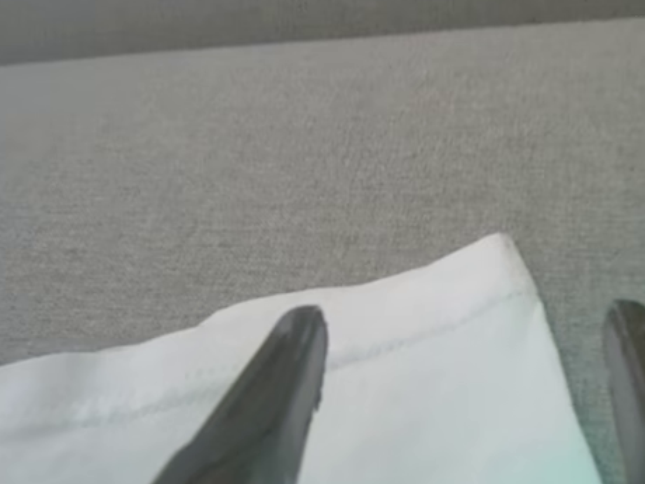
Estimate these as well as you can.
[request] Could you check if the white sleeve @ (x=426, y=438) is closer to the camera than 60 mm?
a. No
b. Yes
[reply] a
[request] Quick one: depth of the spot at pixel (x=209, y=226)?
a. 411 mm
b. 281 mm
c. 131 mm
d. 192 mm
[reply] d
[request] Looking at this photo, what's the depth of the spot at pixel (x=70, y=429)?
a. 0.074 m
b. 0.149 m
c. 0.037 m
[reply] b
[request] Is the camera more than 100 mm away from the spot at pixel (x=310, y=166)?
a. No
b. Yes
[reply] b
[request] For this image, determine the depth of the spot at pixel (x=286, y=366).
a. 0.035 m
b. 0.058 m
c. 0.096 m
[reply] c
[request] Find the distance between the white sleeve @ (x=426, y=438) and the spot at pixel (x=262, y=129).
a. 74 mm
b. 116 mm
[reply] b
